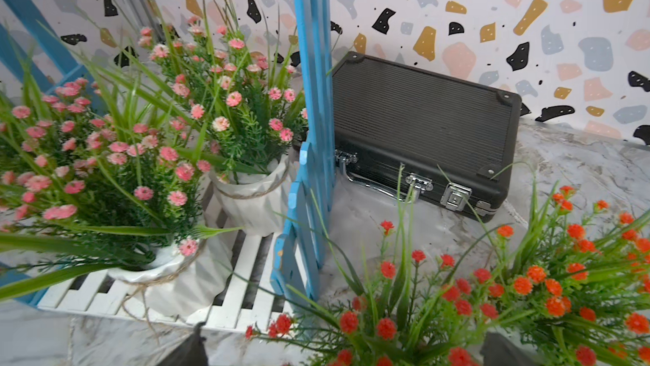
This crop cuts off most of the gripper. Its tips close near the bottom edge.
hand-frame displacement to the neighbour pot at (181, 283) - left: 14.3 cm / down: 8.9 cm / forward: 12.0 cm
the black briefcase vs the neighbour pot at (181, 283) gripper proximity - the neighbour pot
